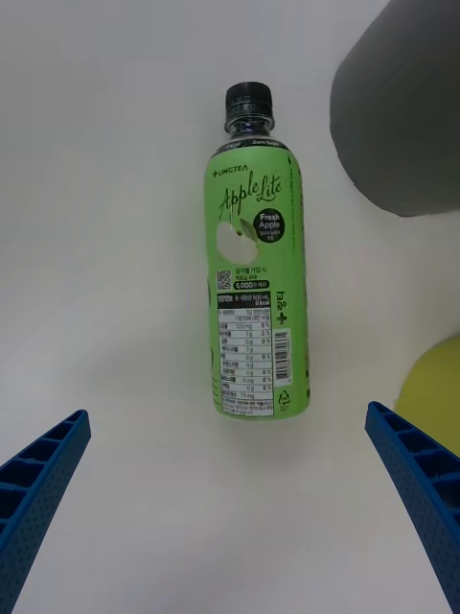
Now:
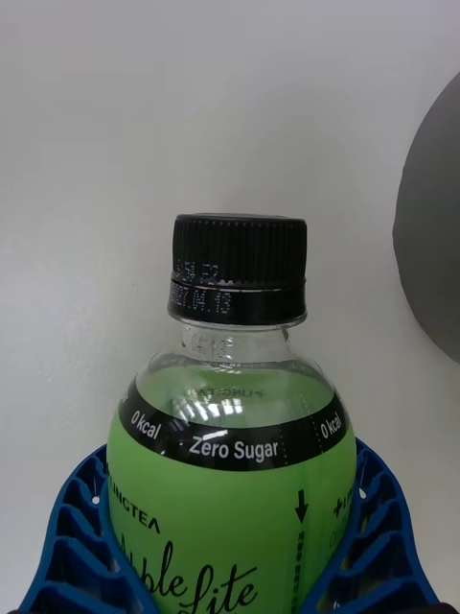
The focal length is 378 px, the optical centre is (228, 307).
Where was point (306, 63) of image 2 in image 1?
[277, 42]
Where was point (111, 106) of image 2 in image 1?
[187, 56]
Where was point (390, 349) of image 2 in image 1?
[338, 194]
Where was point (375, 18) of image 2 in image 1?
[307, 23]
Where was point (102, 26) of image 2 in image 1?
[182, 19]
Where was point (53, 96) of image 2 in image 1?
[160, 50]
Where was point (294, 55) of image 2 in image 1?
[271, 37]
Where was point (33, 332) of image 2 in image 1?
[150, 169]
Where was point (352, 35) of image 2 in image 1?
[297, 30]
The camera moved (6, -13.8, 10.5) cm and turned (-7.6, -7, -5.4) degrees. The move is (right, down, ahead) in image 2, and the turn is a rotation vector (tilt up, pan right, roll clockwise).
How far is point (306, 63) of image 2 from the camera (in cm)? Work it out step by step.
Same point in image 1: (277, 42)
Lens distortion: small
Corrected for the turn = (277, 42) rotated by (7.6, 7, 5.4) degrees = (365, -42)
Parallax in y = -42 − 63 = -105 px
Pixels from centre = -42 − 307 = -349 px
Depth = (focal length × move down − pixels from centre × move ahead) ÷ parallax = (378 × (-13.8) − (-349) × 10.5) ÷ (-105) = (-5216.4 − (-3664.5)) ÷ (-105) = -1551.9 ÷ (-105) = 14.8 cm
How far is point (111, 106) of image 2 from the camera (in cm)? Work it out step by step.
Same point in image 1: (187, 56)
Lens distortion: small
Corrected for the turn = (187, 56) rotated by (7.6, 7, 5.4) degrees = (260, -24)
Parallax in x = 260 − 111 = 149 px
Pixels from centre = 260 − 228 = 32 px
Depth = (focal length × move right − pixels from centre × move ahead) ÷ parallax = (378 × 6 − 32 × 10.5) ÷ 149 = (2268 − 336) ÷ 149 = 1932 ÷ 149 = 13.0 cm
